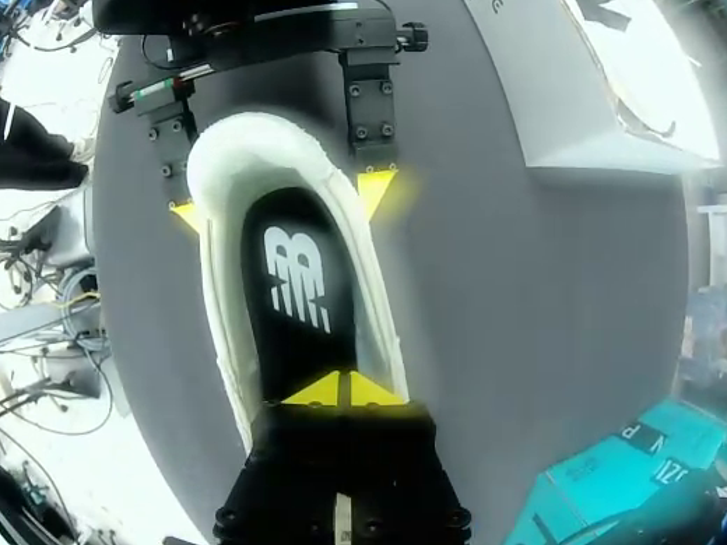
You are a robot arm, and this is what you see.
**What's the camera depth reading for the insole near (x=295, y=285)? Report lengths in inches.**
about 6 in

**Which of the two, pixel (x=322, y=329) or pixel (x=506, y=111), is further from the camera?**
pixel (x=506, y=111)

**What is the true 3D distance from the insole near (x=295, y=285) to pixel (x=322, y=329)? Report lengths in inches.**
about 1 in

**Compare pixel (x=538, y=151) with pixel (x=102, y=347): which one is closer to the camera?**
pixel (x=538, y=151)

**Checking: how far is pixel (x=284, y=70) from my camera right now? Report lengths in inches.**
about 7 in

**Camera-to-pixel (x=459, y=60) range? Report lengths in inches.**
about 7 in

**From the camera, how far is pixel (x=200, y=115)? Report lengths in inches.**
about 7 in

